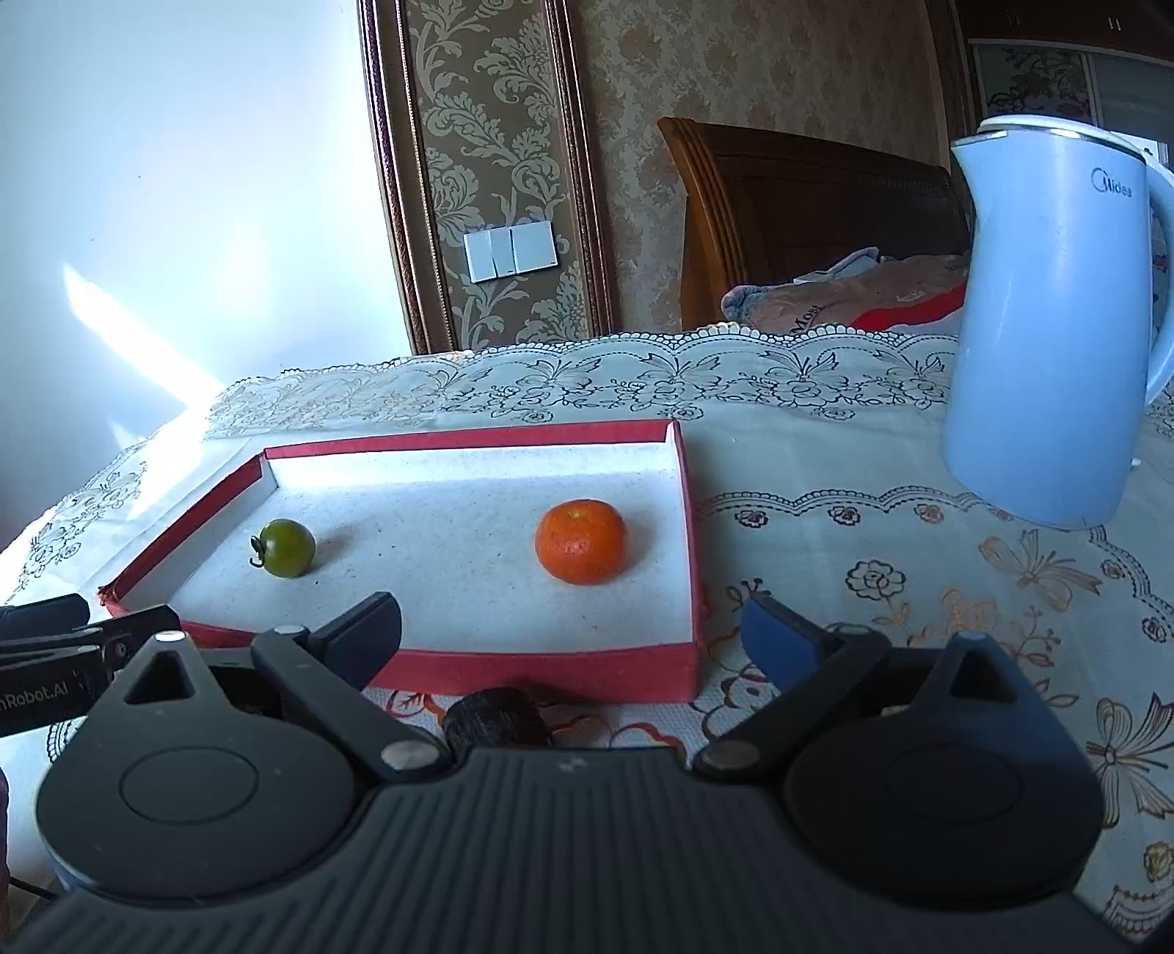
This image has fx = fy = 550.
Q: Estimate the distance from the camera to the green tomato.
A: ~0.274 meters
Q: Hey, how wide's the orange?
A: ~0.041 meters
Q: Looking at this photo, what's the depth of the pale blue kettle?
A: ~0.229 meters
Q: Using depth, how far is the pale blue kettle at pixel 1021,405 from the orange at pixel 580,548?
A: ~0.259 meters
